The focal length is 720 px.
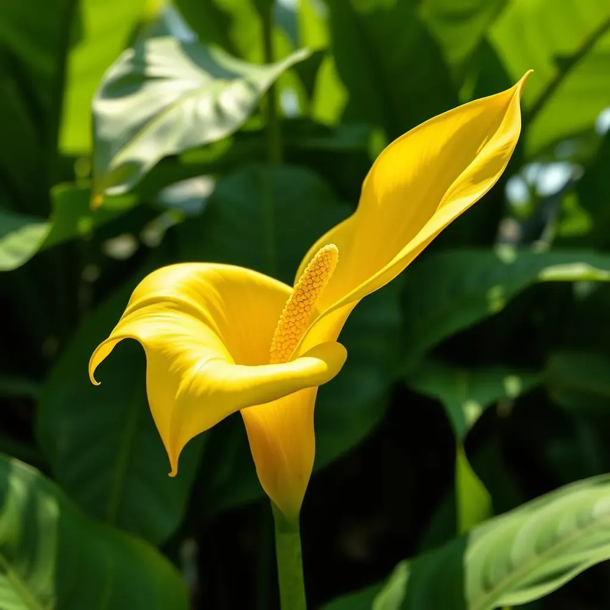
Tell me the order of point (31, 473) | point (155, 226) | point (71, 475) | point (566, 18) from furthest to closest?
point (155, 226) → point (566, 18) → point (71, 475) → point (31, 473)

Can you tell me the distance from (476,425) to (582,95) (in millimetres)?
384

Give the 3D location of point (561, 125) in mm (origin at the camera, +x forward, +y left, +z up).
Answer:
(819, -292, 205)

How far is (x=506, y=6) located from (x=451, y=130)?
23.4 inches

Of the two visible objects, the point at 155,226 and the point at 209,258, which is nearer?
the point at 209,258

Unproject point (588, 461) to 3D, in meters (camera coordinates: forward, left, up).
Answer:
(0.68, -0.27, -0.15)

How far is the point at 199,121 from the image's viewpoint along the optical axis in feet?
1.63

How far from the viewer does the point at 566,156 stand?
110 centimetres

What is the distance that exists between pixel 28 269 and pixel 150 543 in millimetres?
437

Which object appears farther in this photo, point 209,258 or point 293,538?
point 209,258

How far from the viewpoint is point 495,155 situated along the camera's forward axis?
0.27 meters

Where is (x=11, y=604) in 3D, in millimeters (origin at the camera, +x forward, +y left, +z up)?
(399, 163, -167)

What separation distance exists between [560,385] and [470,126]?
388mm

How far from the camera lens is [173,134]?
482 millimetres

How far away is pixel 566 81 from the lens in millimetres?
784

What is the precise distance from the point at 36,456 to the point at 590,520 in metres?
0.50

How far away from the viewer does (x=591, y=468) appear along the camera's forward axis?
2.24ft

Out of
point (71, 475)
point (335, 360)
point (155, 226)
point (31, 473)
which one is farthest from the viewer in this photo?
point (155, 226)

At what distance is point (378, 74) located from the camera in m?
0.77

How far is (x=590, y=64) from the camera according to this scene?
0.77 metres

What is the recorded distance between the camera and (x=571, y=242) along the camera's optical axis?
0.80 m

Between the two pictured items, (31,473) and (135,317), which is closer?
(135,317)

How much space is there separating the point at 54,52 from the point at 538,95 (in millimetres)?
527
